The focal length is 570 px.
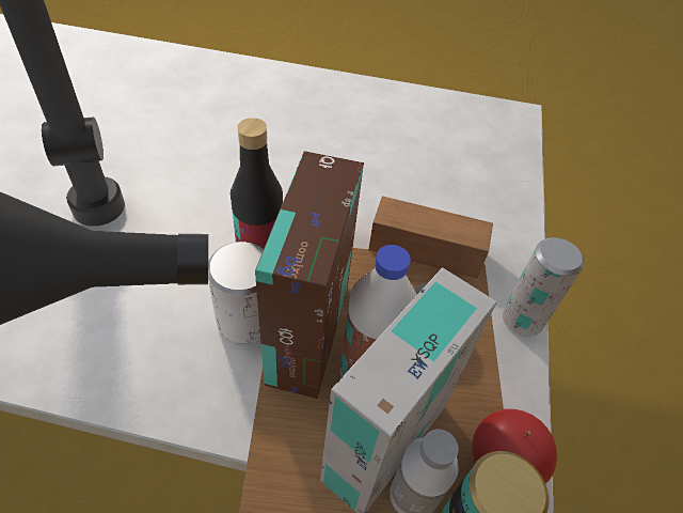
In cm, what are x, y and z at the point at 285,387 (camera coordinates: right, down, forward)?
(-6.3, 14.7, 63.8)

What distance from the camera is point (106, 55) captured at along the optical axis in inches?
40.89

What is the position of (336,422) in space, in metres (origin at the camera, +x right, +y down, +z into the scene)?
(-0.004, 0.133, 0.455)

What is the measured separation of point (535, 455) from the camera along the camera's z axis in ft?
1.79

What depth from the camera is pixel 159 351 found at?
2.185 ft

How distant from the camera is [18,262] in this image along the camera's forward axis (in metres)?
0.28

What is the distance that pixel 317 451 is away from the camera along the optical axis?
60.5cm

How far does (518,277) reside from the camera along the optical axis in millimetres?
774

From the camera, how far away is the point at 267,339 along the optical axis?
56.4cm

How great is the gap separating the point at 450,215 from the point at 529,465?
356 millimetres

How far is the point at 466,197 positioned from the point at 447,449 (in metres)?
0.47

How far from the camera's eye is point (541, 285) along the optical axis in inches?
25.04

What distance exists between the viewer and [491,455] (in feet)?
1.61

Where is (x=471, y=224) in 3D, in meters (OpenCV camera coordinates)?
(0.170, -0.041, 0.749)

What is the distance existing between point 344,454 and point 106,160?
2.004 feet

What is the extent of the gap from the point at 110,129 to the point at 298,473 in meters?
0.63

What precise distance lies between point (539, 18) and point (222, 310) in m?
2.51

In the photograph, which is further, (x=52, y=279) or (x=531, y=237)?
(x=531, y=237)

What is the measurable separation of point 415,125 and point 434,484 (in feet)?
2.08
